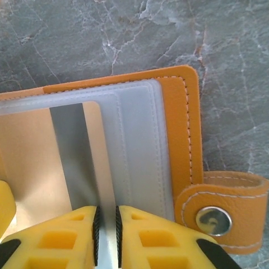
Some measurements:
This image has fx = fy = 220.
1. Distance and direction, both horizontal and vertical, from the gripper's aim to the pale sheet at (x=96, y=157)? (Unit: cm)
0.5 cm left, then 2.8 cm up
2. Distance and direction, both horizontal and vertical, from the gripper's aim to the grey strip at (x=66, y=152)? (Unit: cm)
1.7 cm left, then 2.8 cm up
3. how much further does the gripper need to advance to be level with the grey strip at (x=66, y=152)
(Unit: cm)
0.5 cm
